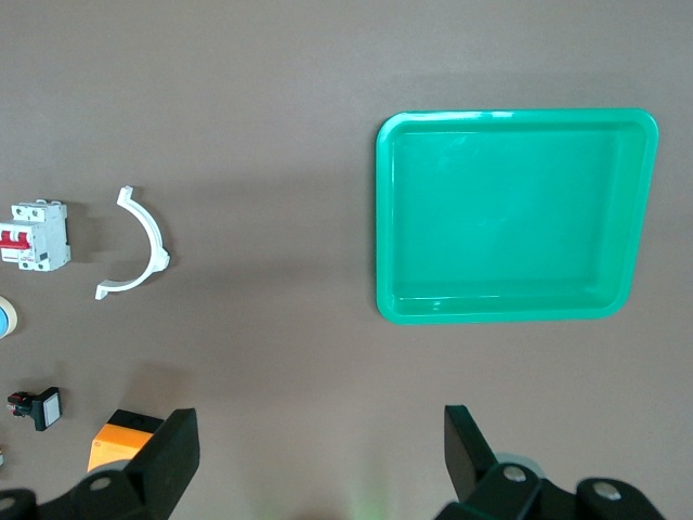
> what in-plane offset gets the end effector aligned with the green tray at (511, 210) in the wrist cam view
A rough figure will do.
222 millimeters to the right, then 81 millimeters up
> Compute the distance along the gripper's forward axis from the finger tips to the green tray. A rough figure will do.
around 379 millimeters
